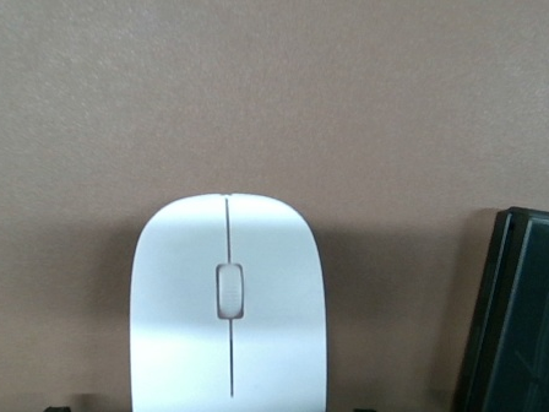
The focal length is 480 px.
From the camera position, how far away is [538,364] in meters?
0.162

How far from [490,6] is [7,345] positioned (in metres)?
0.190

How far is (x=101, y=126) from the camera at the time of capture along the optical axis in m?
0.144

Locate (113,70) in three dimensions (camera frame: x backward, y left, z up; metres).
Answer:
(-0.143, 0.049, 0.041)

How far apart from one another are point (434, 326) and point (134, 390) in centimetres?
10.4

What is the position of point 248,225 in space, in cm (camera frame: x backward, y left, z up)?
(-14.0, 0.8, -0.6)

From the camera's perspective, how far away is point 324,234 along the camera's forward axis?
159 mm

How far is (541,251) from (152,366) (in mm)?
128

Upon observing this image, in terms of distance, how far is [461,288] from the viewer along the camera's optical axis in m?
0.169

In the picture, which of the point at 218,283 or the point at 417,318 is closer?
the point at 218,283

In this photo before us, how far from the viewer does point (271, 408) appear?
140 millimetres

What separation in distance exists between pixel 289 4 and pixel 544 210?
11.1cm

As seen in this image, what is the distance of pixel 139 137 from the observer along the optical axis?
146 millimetres

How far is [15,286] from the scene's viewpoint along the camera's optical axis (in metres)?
0.144

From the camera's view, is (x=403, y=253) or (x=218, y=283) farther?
(x=403, y=253)

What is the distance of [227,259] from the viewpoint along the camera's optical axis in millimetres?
137

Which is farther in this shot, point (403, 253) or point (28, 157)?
point (403, 253)

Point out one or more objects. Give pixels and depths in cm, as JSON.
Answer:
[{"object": "mouse", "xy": [228, 364], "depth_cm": 13.6}]
